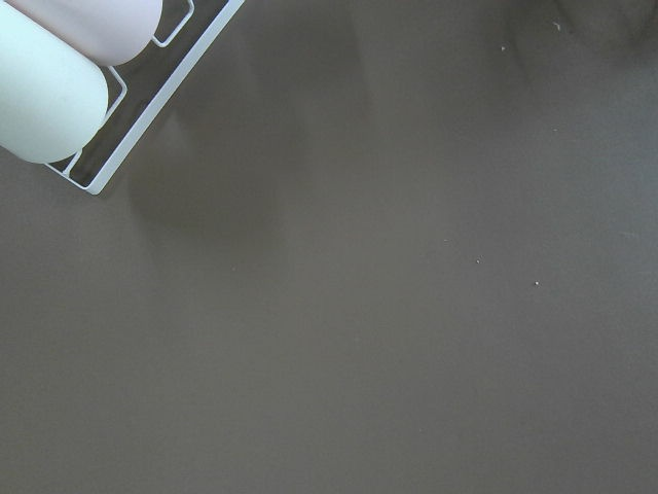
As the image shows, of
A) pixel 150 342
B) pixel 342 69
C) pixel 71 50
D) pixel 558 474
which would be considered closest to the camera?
pixel 71 50

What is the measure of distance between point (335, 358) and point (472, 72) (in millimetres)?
242

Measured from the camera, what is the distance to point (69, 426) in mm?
342

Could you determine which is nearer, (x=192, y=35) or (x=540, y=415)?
(x=540, y=415)

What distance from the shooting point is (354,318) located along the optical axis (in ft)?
1.115

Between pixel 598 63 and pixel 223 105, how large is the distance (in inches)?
11.52

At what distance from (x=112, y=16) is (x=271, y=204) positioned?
15.6cm

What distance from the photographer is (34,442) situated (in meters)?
0.342

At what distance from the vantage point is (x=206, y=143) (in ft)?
1.245

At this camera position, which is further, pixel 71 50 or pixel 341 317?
pixel 341 317

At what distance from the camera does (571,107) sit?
358mm

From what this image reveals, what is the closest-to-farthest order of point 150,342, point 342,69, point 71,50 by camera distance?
1. point 71,50
2. point 150,342
3. point 342,69

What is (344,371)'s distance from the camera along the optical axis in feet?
1.091

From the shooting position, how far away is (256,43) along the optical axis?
39.5cm

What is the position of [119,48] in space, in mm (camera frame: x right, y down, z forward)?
(-132, -127, 301)

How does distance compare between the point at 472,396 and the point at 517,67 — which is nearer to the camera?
the point at 472,396

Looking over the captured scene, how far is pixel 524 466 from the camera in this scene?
0.309 m

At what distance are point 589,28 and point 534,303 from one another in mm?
221

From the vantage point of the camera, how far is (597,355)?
1.049 ft

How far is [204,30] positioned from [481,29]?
0.226 metres

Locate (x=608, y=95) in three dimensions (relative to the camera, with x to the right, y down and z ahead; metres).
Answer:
(0.209, -0.116, 0.357)

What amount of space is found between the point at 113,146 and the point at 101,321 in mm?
139

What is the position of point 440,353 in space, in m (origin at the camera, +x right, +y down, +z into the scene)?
(0.076, 0.071, 0.329)
